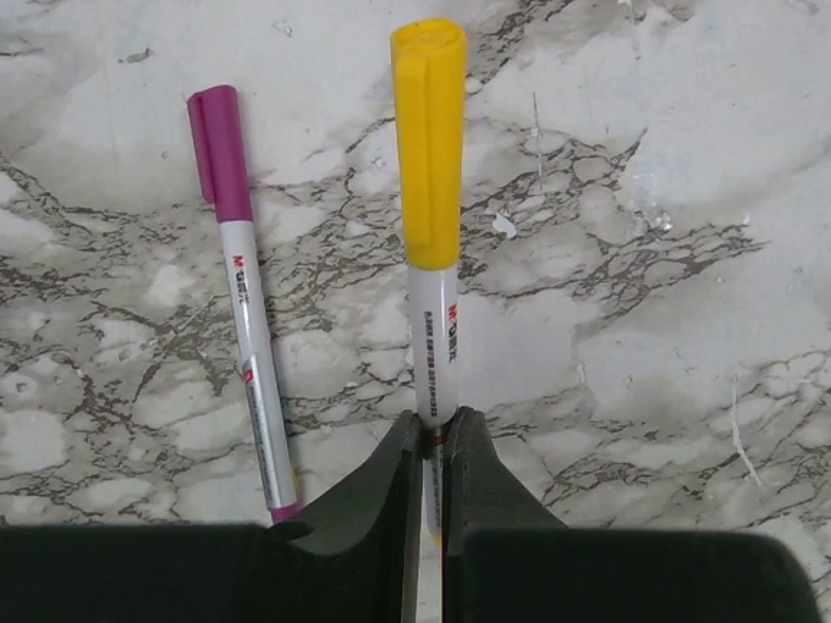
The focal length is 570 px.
[request] Measured side to side, is the purple cap at (212,107) larger than 3.3cm?
[reply] Nope
[request] How long would a straight line from the yellow-capped pen at (430,46) to the purple cap at (212,107) be?
[reply] 11cm
[request] I need to know which is nearer the camera, the purple cap at (212,107) or the yellow-capped pen at (430,46).
[reply] The yellow-capped pen
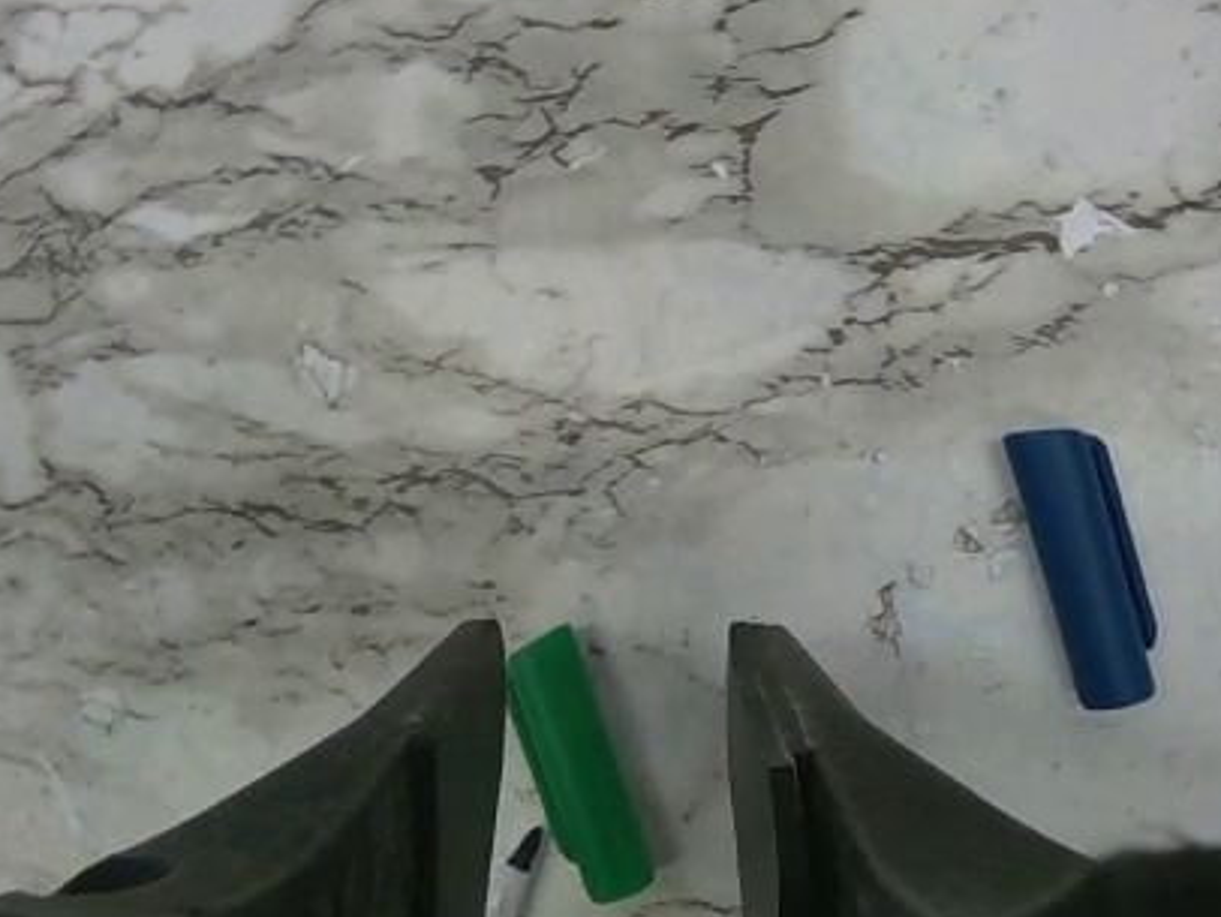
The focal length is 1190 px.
[request] Measured side to side, is the blue cap at (1063,464) larger than 3.3cm?
[reply] Nope
[request] How long would a straight line from the blue cap at (1063,464) to the green cap at (548,680) be?
[reply] 8cm
